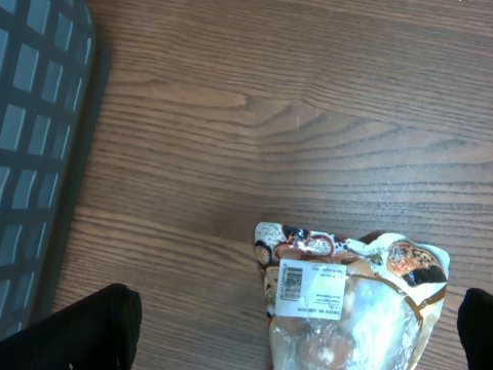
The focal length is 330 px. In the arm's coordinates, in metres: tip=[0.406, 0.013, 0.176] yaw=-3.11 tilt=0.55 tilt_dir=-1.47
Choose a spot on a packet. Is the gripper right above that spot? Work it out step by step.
Packet: at (353, 292)
Where the gripper would land: (303, 251)
Offset right in the image ≈ 0.037 m
Offset up in the image ≈ -0.030 m
Image right, in the arm's axes = (cos(yaw), sin(yaw)) = (cos(-3.11), sin(-3.11)) = (-1.000, -0.032)
Image up, in the arm's axes = (-sin(yaw), cos(yaw)) = (0.032, -1.000)
Move = offset right · image right + offset up · image up = 0.037 · (-1.000, -0.032) + (-0.030) · (0.032, -1.000) = (-0.038, 0.029) m
New position = tip + move = (0.406, 0.013) + (-0.038, 0.029) = (0.368, 0.042) m
Length of the move = √((-0.038)² + 0.029²) = 0.048 m
Lined up (within 0.02 m)? 0.048 ≥ 0.02, so no
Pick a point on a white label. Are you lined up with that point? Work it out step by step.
White label: at (310, 282)
Where the gripper would land: (303, 251)
Offset right in the image ≈ 0.005 m
Offset up in the image ≈ -0.022 m
Image right, in the arm's axes = (cos(yaw), sin(yaw)) = (cos(-3.11), sin(-3.11)) = (-1.000, -0.032)
Image up, in the arm's axes = (-sin(yaw), cos(yaw)) = (0.032, -1.000)
Move = offset right · image right + offset up · image up = 0.005 · (-1.000, -0.032) + (-0.022) · (0.032, -1.000) = (-0.006, 0.022) m
New position = tip + move = (0.406, 0.013) + (-0.006, 0.022) = (0.400, 0.035) m
Length of the move = √((-0.006)² + 0.022²) = 0.023 m
Lined up (within 0.02 m)? 0.023 ≥ 0.02, so no
